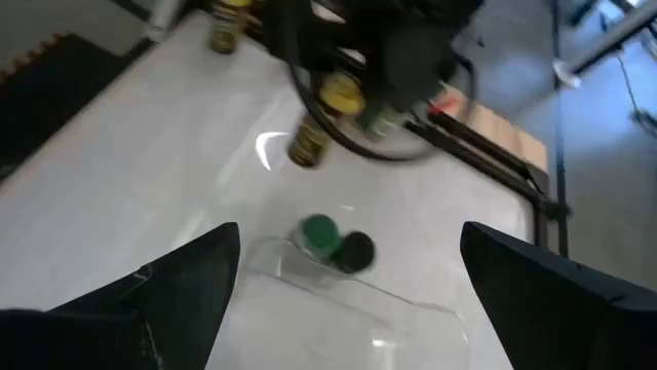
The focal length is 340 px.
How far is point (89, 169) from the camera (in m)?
0.395
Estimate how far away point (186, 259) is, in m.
0.077
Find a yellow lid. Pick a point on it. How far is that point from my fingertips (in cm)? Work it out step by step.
Where the fingertips would meet: pixel (358, 242), depth ≈ 10.9 cm
Yellow lid: pixel (341, 94), depth ≈ 32.1 cm
Ahead = object depth - fingertip depth = 32.1 - 10.9 = 21.2 cm
Right of the fingertips ≈ 0.4 cm
Down from the fingertips ≈ -10.5 cm
Distance = sqrt(ahead^2 + right^2 + down^2) = sqrt(21.2^2 + 0.4^2 + (-10.5)^2) = 23.7 cm
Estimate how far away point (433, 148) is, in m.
0.626
